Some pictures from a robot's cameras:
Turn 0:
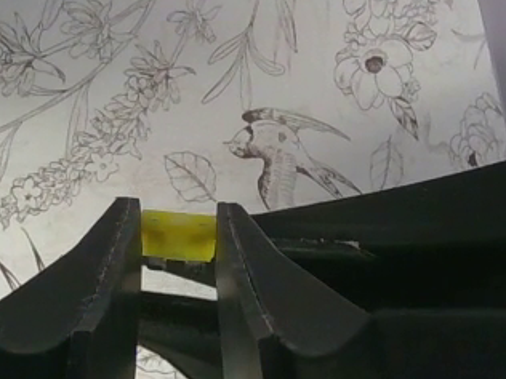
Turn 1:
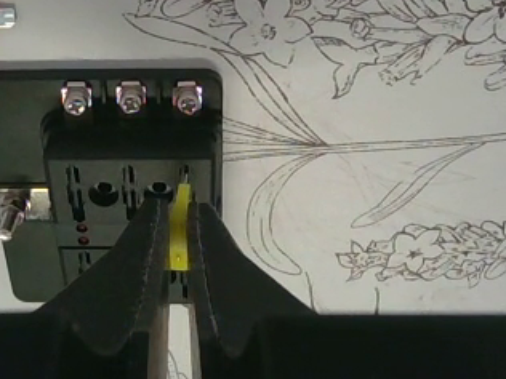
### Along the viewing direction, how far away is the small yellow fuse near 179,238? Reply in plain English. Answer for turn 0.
The image puts the small yellow fuse near 179,238 at a depth of 155 millimetres.

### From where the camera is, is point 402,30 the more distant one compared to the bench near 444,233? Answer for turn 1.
No.

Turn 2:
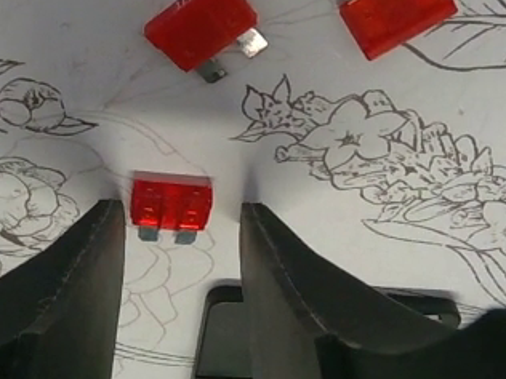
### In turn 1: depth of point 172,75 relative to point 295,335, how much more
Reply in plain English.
The depth of point 172,75 minus the depth of point 295,335 comes out to 135 millimetres.

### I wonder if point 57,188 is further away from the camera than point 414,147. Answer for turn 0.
No.

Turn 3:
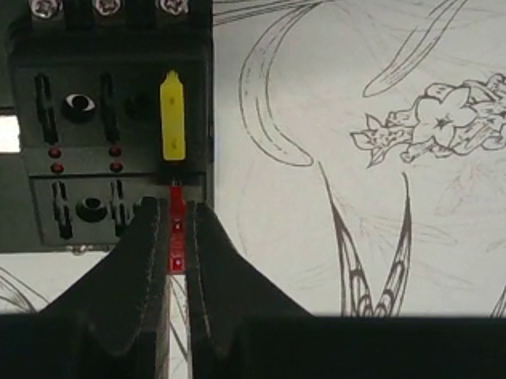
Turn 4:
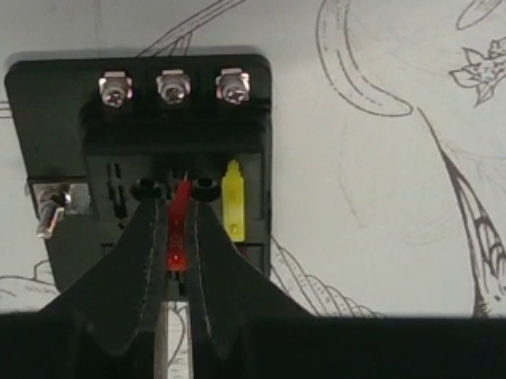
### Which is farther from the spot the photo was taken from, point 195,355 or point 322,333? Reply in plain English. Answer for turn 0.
From the camera's viewpoint, the farther of point 195,355 and point 322,333 is point 195,355.

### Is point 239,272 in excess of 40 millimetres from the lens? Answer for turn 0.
Yes.

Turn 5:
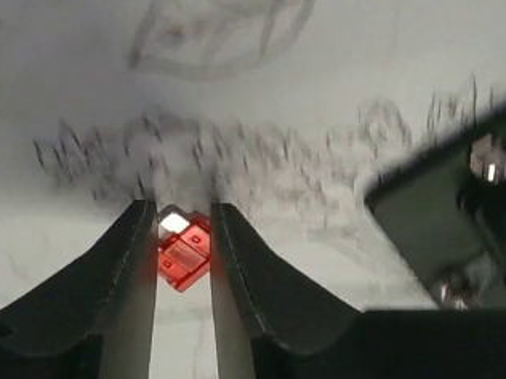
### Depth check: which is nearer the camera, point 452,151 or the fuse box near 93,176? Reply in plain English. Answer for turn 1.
Comparing how far point 452,151 and the fuse box near 93,176 are from the camera, the nearer is the fuse box near 93,176.

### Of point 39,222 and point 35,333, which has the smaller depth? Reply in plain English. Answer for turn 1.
Between point 39,222 and point 35,333, the lens is nearest to point 35,333.

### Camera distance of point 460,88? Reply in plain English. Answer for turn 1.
Along the camera's viewing axis, point 460,88 is 182 millimetres out.

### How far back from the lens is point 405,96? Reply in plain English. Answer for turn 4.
The camera sees point 405,96 at a depth of 169 millimetres.

